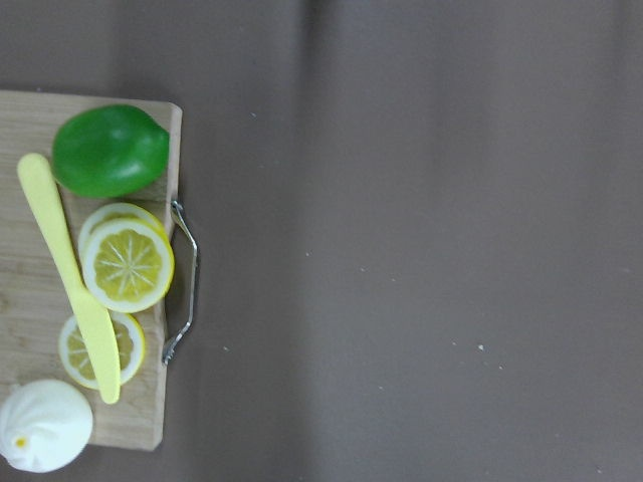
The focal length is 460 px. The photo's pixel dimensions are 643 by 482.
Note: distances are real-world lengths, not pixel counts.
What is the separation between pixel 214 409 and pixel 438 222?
20.6 centimetres

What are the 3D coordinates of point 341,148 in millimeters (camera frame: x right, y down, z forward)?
(12, -61, 312)

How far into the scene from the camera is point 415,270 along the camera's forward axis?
0.317 m

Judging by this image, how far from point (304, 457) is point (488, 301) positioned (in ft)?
0.559

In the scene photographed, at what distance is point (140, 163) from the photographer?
10.43 inches

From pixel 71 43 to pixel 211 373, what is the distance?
0.246m

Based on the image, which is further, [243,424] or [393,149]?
[243,424]

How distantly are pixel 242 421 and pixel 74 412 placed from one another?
110mm

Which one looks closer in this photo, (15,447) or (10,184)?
(15,447)

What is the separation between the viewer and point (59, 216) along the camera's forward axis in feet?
0.984

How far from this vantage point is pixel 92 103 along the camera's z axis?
30.2cm

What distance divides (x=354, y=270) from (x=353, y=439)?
0.397 ft

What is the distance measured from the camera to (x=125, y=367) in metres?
0.311

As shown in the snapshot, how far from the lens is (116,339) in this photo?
0.307 m

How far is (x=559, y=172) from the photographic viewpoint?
30.6 cm

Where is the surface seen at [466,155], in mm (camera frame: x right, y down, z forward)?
(95, -56, 308)

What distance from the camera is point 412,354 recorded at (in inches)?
12.68

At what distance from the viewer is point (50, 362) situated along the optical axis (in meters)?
0.318

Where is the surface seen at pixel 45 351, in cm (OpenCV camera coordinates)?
(-19.0, 7.7, 31.8)

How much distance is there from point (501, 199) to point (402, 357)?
127mm
